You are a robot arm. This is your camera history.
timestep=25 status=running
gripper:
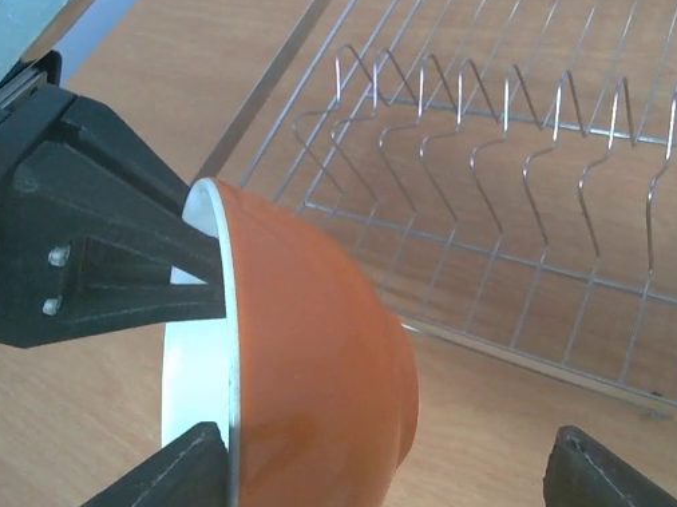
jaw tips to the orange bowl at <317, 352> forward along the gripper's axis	1.4 centimeters
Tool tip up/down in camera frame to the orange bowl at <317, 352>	up
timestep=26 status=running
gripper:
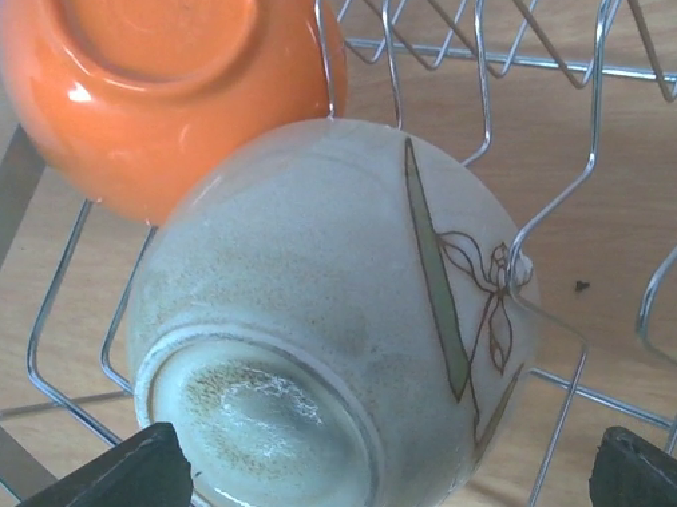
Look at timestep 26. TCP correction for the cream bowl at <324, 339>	left: 1.3 centimeters, then up: 1.5 centimeters
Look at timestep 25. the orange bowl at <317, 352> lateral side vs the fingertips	left
